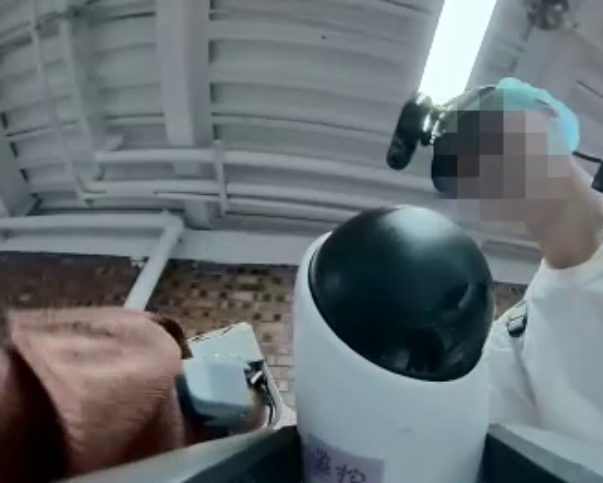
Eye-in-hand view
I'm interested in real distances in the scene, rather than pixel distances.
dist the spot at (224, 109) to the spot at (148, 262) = 1.0 meters
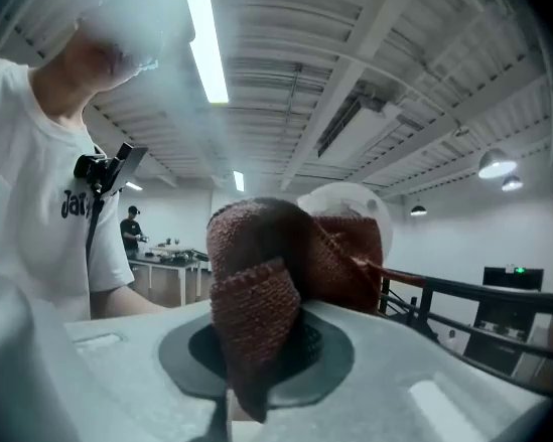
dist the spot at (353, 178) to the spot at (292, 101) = 2.9 meters
